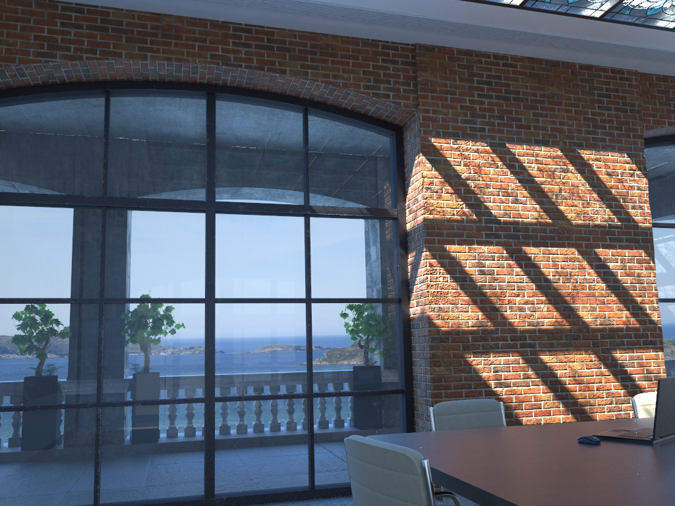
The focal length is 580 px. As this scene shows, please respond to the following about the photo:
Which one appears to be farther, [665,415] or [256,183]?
[256,183]

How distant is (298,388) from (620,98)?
168 inches

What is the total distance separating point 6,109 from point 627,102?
5724 mm

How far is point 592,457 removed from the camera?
2247 millimetres

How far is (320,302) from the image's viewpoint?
17.2ft

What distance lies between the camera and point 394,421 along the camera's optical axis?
530 centimetres

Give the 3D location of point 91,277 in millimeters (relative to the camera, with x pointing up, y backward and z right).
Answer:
(-6, -4783, -2011)

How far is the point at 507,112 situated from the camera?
547cm

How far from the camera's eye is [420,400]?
5.14 meters

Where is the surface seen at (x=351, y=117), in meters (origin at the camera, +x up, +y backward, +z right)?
(1.49, -5.48, 0.13)

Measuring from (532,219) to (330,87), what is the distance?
220cm

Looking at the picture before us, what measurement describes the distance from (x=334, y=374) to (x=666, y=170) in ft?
14.5

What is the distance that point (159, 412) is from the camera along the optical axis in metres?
4.79

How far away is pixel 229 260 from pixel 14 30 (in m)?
2.39

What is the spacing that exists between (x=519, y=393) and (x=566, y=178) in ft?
6.83

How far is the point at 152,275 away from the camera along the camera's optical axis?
491cm

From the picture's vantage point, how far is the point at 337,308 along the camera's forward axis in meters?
5.29

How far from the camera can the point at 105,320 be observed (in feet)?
15.6

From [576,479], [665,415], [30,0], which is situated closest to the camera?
[576,479]

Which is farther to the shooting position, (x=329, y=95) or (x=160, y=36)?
(x=329, y=95)

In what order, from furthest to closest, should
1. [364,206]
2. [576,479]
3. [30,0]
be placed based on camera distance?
[364,206], [30,0], [576,479]

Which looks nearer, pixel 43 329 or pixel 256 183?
pixel 43 329

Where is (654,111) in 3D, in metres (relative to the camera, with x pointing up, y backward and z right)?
(1.68, -5.97, 3.24)
